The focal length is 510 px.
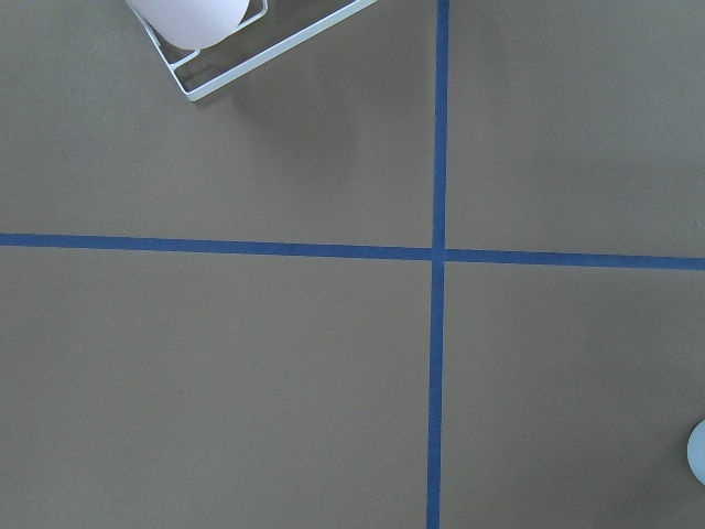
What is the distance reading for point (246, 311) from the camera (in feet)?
1.332

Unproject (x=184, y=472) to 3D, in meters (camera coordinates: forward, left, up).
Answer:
(0.395, 0.130, -0.158)

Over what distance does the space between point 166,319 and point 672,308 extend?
0.399 metres

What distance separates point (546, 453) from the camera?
394mm

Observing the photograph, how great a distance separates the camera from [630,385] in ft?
1.305

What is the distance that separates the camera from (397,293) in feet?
1.331

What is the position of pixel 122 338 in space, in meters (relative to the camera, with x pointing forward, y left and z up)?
(0.405, 0.182, -0.056)

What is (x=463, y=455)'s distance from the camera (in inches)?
15.53

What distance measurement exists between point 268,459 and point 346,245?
0.177m

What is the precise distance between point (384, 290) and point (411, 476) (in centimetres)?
14.4

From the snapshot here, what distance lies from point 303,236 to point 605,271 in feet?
0.791

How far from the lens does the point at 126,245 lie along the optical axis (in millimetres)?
412

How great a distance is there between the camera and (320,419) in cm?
39.8

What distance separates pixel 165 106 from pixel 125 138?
0.139 feet

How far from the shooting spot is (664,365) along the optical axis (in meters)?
0.399

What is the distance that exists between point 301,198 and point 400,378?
163mm

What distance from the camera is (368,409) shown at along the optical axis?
39.8 centimetres

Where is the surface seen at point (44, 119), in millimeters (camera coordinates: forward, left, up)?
(422, 255, 122)
